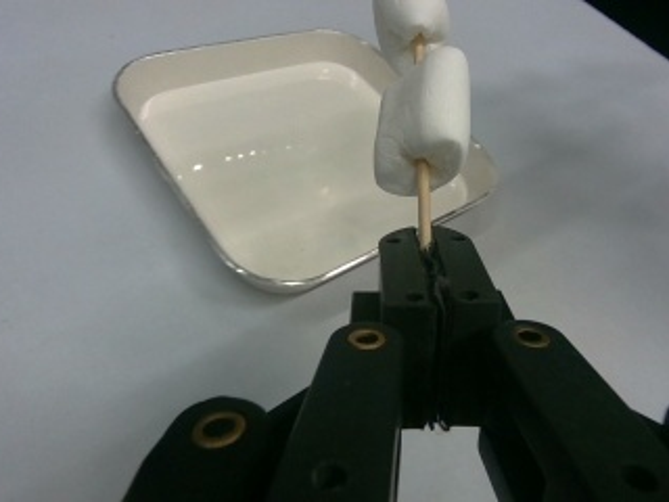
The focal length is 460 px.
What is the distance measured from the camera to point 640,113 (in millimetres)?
333

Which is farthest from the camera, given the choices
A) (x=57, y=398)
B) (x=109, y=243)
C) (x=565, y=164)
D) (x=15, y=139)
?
(x=565, y=164)

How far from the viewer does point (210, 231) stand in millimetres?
179

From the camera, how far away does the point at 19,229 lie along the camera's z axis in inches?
7.38

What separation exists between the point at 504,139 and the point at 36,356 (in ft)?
0.86

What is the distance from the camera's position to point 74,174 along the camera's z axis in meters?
0.21

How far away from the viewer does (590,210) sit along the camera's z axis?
25.5 cm

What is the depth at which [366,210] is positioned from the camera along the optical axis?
22.2 cm

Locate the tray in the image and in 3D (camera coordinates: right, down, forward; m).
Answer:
(279, 157), at (-0.027, -0.047, 0.232)

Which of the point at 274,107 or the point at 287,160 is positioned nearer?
the point at 287,160

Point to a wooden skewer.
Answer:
(423, 206)

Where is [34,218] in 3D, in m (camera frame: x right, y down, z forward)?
(-0.118, -0.013, 0.191)

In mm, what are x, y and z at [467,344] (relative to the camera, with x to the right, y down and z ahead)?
(22, 16, 75)

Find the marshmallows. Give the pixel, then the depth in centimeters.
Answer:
[423,120], 10.8 centimeters

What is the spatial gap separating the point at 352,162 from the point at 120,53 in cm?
14.3

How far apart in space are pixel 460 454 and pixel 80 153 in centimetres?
20.6

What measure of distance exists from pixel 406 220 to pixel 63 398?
153 mm

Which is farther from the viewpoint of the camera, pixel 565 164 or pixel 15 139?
pixel 565 164

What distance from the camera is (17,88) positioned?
0.23 metres

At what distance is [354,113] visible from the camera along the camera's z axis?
26.4cm
